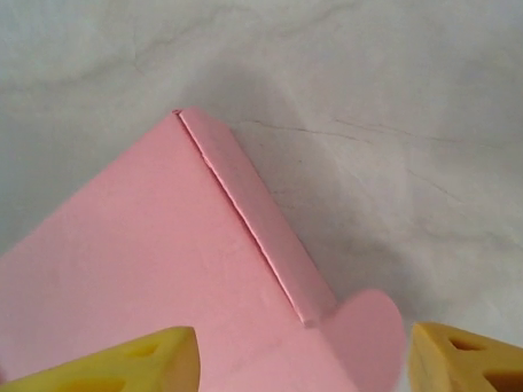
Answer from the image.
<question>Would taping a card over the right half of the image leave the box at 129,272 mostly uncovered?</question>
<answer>yes</answer>
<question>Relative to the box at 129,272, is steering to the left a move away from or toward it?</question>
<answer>toward</answer>
